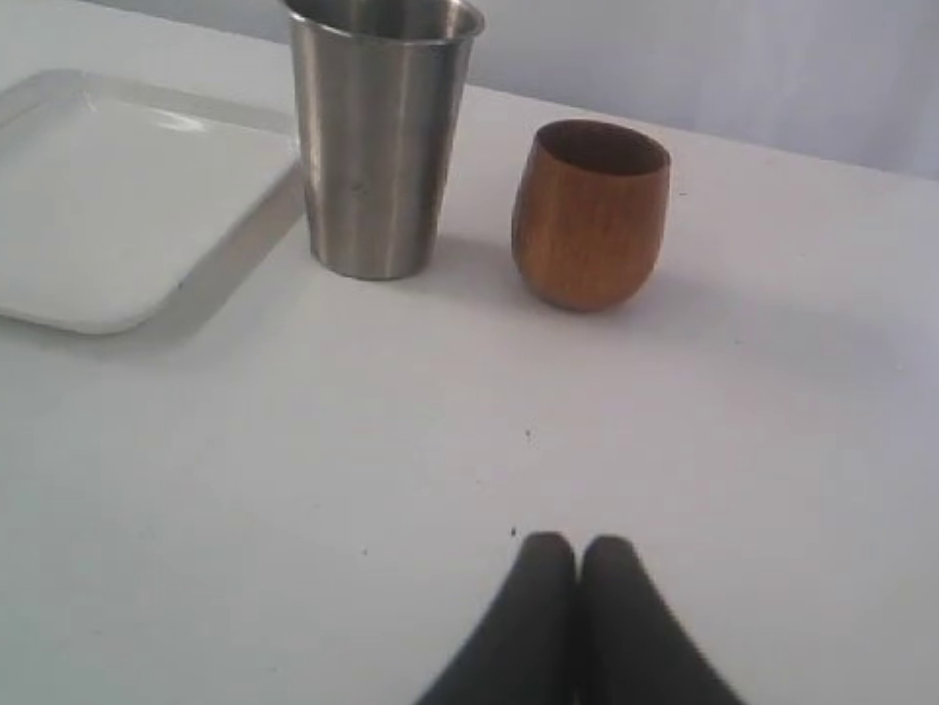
Is the brown cup narrower than a width of 0.05 meters? Answer yes or no.
no
Someone wants to drag the white tray near 90,184 to the brown cup. Do they drag it right or left in the picture?
right
